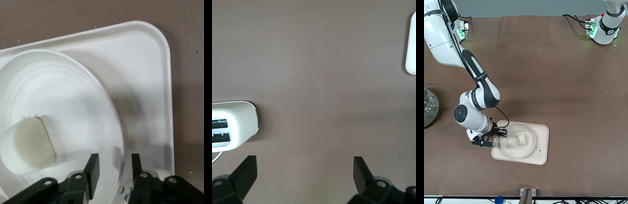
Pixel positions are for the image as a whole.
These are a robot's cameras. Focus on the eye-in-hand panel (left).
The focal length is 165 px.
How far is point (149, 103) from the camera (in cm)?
15.9
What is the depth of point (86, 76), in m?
0.173
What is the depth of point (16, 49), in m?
0.212
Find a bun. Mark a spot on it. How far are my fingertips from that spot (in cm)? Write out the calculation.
Where the fingertips would meet: at (114, 162), depth ≈ 16.4 cm
Bun: at (27, 145), depth ≈ 17.6 cm
Forward = object depth − fingertip depth = 17.6 − 16.4 = 1.2 cm
Right of the fingertips ≈ -9.5 cm
Down from the fingertips ≈ -1.3 cm
Distance = √(forward² + right² + down²) = √(1.2² + (-9.5)² + (-1.3)²) = 9.7 cm
